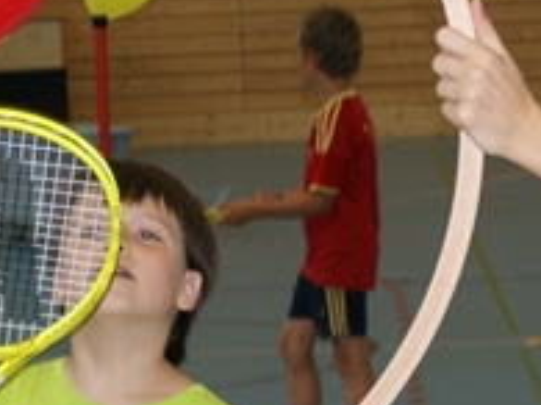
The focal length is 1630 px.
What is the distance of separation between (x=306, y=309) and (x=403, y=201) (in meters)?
5.91

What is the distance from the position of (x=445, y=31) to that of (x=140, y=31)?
13.7 m

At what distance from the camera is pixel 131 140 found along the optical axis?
48.8ft

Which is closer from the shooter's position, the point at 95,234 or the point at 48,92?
the point at 95,234

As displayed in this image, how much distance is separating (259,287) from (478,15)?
6.94 m

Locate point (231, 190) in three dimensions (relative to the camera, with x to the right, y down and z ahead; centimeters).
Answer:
(-28, -9, 1196)

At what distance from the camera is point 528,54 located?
1493cm

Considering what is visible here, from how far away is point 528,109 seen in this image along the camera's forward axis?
1.62m

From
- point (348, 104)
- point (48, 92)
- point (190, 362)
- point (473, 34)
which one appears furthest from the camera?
point (48, 92)

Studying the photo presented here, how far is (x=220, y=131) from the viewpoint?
15243mm

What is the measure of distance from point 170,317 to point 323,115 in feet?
9.57

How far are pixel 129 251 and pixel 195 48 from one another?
1299cm

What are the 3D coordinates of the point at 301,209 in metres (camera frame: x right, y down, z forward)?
(0.10, 0.02, 5.08)

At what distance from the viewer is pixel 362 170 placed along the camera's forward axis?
17.5 ft

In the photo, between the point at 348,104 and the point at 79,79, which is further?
the point at 79,79

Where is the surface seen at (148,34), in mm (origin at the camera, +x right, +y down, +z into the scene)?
(-1118, -1549, 15187)

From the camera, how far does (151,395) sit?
2.24 metres

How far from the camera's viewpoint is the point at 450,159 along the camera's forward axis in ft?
43.8

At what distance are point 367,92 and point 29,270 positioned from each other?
1284cm

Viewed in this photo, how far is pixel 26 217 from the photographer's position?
92.6 inches

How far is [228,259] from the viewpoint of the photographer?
9511 mm

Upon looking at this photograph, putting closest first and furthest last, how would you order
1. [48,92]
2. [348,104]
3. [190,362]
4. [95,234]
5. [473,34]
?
[473,34] → [95,234] → [348,104] → [190,362] → [48,92]
